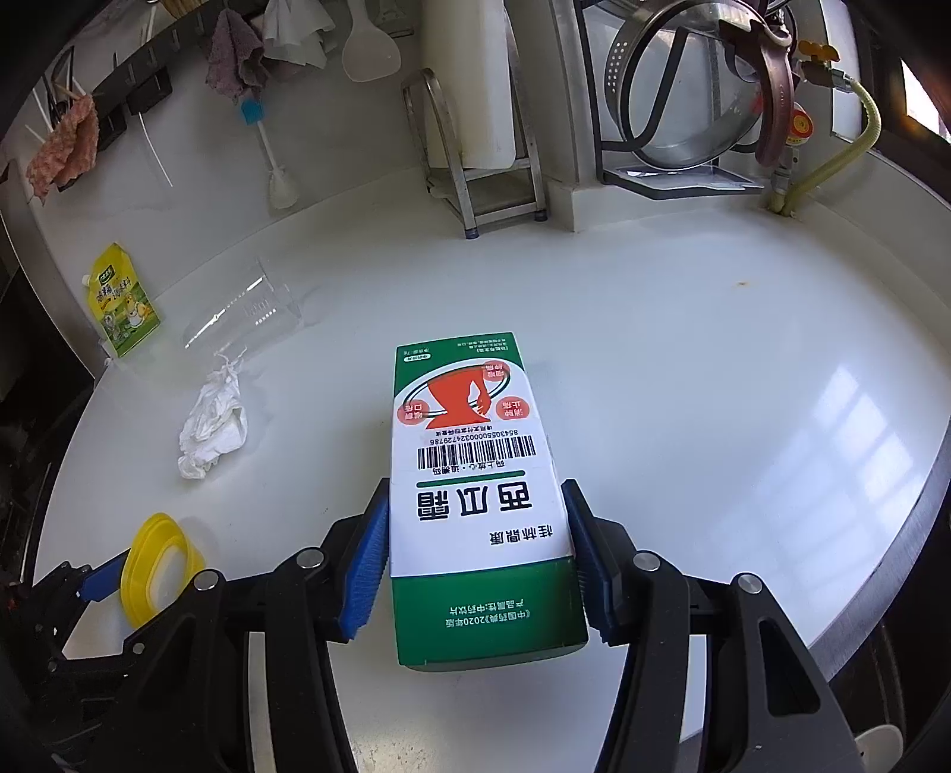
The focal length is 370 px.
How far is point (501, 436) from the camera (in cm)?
11.7
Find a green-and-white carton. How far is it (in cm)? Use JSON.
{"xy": [480, 540], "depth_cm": 9.5}
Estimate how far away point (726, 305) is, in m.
0.200
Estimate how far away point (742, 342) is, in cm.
17.7
